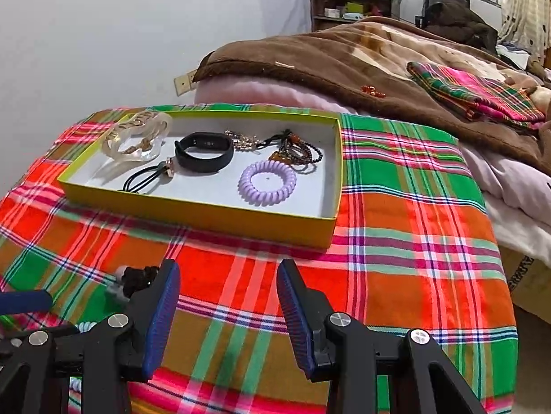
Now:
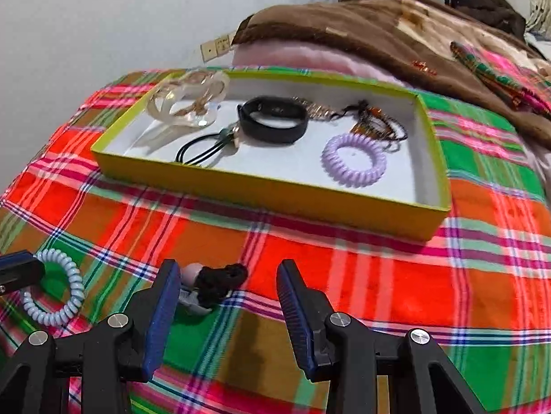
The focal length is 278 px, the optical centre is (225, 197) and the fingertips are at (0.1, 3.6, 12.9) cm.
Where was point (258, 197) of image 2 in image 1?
[181, 217]
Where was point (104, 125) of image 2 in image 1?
[72, 158]
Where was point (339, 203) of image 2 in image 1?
[245, 219]
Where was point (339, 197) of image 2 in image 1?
[245, 214]
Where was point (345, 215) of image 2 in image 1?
[251, 229]
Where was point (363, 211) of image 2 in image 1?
[266, 225]
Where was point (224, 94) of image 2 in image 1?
[167, 132]
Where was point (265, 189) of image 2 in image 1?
[187, 210]
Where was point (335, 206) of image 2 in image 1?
[242, 222]
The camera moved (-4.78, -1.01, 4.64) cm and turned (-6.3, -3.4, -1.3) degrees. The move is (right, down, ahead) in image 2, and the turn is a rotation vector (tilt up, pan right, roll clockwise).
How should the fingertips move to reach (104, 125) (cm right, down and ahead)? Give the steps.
Match in image 1: (72, 158)
Lens distortion: too large to triangulate
Depth ≈ 30.9 cm
Right of the camera ≈ -14.8 cm
Down from the camera ≈ -8.9 cm
From the fingertips = (right, down, depth) - fingertips = (-14.8, -8.9, 30.9) - (0.1, 3.6, 12.9) = (-14.9, -12.5, 18.0) cm
If I closed now, would that point be between the fingertips? no
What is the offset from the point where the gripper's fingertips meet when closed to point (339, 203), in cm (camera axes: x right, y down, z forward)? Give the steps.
Match in image 1: (245, 219)
Lens distortion: too large to triangulate
Depth ≈ 15.5 cm
Right of the camera ≈ 6.7 cm
Down from the camera ≈ 0.3 cm
From the fingertips = (right, down, depth) - fingertips = (6.7, 0.3, 15.5) - (0.1, 3.6, 12.9) = (6.6, -3.3, 2.6) cm
If I closed now, would that point be between the fingertips? no
